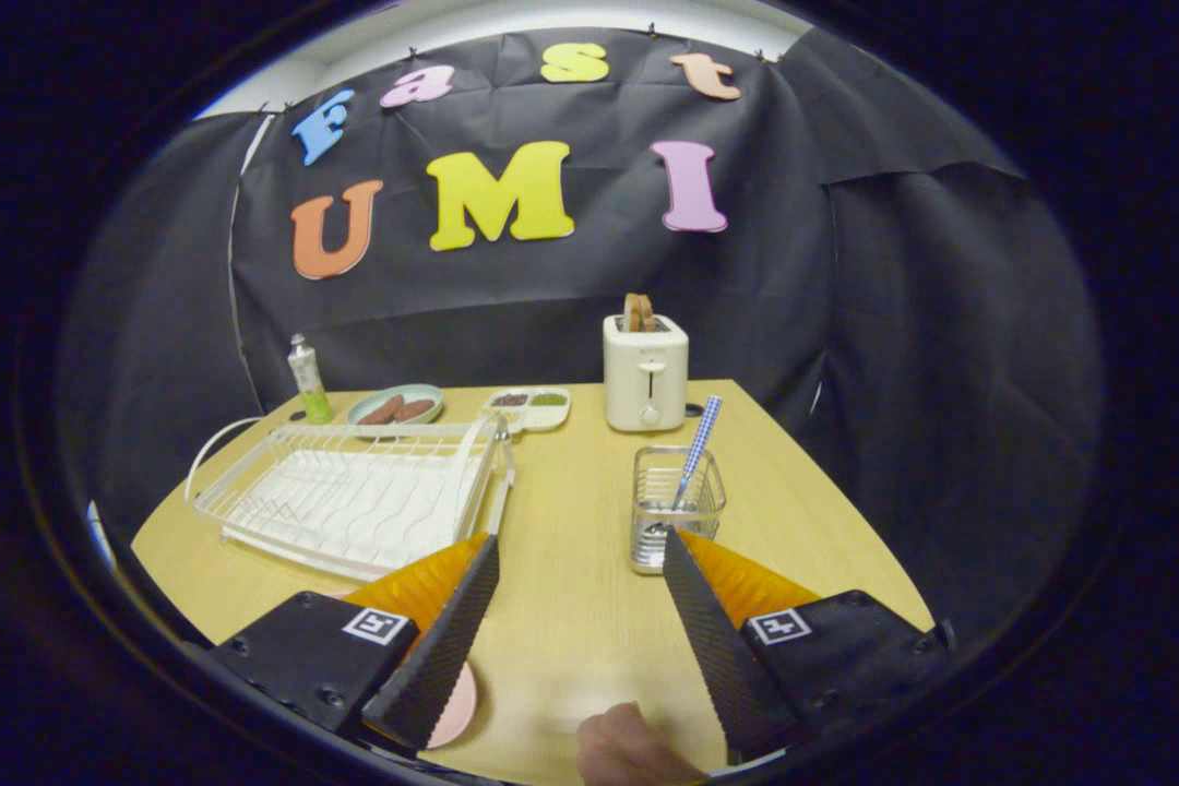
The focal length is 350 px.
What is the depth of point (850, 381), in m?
0.696
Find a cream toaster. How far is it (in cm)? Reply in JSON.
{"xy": [644, 372], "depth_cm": 49.7}
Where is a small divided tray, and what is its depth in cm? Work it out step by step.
Location: (531, 408)
Opposite edges: (493, 410), (569, 410)
Size in the image = 569 - 493 = 76 px
Actual size ≈ 13.9 cm
Depth = focal length × actual size / size in the image = 350 × 13.9 / 76 = 64.0 cm
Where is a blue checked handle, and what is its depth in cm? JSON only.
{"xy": [695, 447], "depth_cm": 29.7}
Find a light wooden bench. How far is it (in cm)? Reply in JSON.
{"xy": [576, 612], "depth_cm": 24.9}
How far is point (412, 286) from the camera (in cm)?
73.9
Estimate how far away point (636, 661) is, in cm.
19.4
